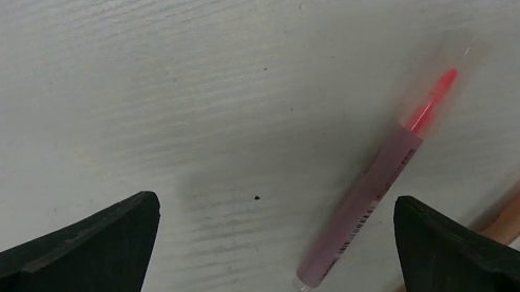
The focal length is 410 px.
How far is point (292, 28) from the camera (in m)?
0.144
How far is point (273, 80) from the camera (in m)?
0.150
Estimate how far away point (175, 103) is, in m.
0.155
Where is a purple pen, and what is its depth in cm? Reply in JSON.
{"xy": [451, 66], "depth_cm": 14.6}
